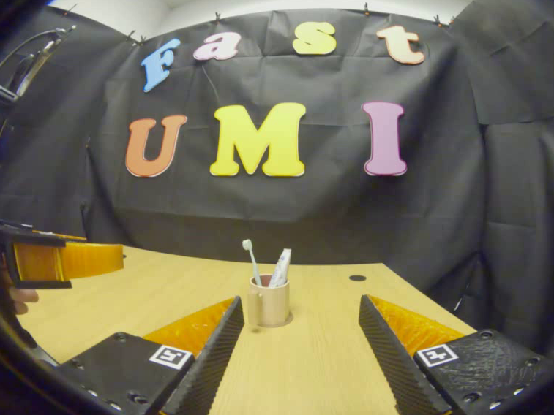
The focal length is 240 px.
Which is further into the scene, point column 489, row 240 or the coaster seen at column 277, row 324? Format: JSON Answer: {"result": "point column 489, row 240"}
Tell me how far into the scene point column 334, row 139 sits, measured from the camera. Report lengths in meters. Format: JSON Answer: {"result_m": 0.767}
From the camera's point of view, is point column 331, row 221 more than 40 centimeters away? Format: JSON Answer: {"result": true}
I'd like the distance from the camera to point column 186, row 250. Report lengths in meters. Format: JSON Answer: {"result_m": 0.870}
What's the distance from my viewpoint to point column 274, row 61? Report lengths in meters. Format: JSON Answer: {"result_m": 0.812}
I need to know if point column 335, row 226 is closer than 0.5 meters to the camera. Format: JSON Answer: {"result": false}
